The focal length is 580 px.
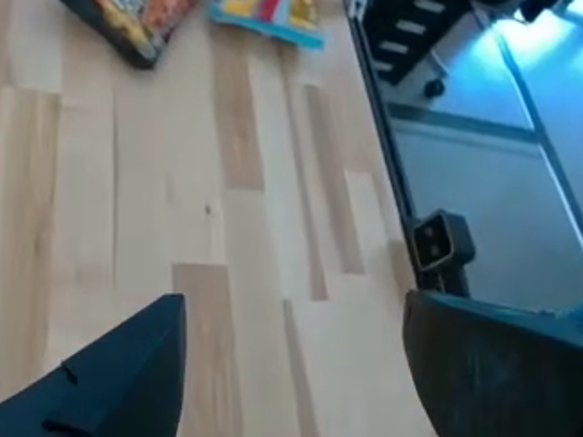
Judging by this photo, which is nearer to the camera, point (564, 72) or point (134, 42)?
point (134, 42)

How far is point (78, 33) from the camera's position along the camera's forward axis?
0.51 m

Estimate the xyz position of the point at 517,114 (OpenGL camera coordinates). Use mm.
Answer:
(1006, 469, -2707)

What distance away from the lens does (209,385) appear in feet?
1.34

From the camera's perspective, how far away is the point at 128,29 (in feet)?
1.62

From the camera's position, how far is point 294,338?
46.0 centimetres

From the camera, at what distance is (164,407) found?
8.3 cm

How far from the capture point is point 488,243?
2.14 metres

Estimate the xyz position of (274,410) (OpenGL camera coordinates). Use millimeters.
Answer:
(-13, -140, -423)

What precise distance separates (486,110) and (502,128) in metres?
0.10

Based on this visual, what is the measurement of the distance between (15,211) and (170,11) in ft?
0.78

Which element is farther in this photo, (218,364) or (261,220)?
(261,220)

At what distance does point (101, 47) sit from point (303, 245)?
25.4cm

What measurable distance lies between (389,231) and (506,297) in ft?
5.28

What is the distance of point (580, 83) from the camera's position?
3.02 meters

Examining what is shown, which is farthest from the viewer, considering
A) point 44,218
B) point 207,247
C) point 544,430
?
point 207,247

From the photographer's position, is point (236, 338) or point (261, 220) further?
point (261, 220)

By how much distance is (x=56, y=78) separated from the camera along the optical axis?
0.47m

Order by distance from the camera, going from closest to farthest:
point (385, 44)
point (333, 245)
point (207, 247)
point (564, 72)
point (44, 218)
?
point (44, 218) → point (207, 247) → point (333, 245) → point (385, 44) → point (564, 72)

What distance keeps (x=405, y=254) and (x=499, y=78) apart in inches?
98.36

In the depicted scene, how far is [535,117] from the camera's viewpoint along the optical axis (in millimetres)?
2739

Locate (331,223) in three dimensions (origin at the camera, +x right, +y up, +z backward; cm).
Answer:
(3.5, -0.5, -53.6)

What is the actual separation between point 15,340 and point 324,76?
0.42 meters
